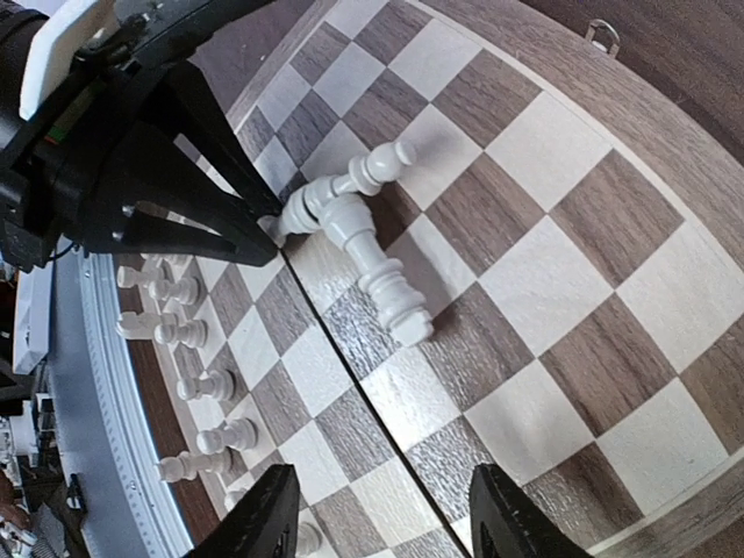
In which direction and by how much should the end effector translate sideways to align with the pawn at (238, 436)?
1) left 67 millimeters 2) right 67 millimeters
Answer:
1
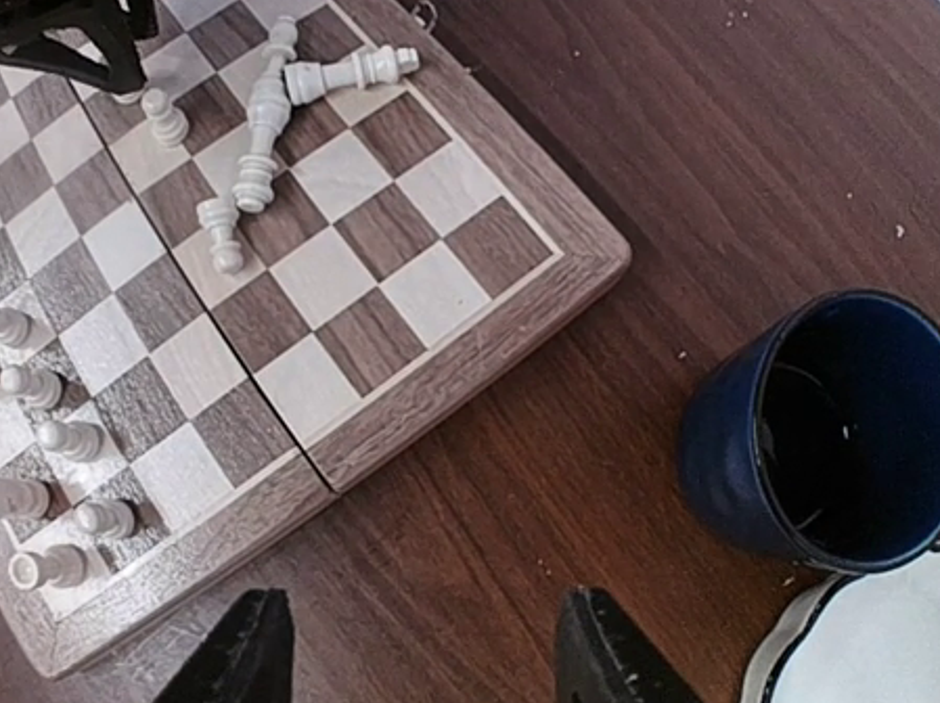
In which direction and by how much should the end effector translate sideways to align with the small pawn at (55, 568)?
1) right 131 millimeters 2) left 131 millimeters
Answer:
2
